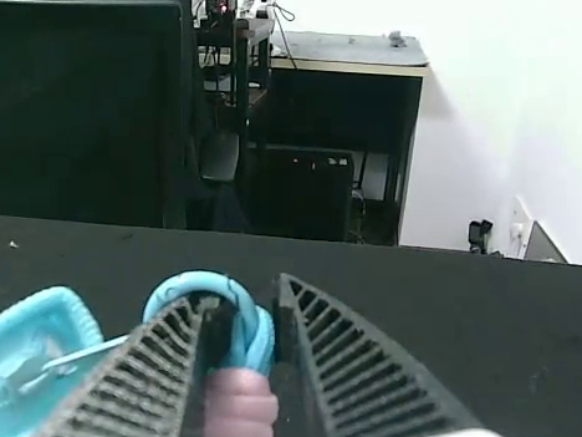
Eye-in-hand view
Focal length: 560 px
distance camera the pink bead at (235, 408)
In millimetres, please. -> ~116 millimetres
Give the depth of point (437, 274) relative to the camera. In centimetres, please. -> ~41.0 centimetres
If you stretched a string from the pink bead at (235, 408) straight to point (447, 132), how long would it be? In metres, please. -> ~1.508 metres
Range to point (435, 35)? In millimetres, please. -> ~1462 millimetres
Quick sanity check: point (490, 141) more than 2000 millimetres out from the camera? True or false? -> false
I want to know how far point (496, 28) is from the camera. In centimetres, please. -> ~138.6 centimetres
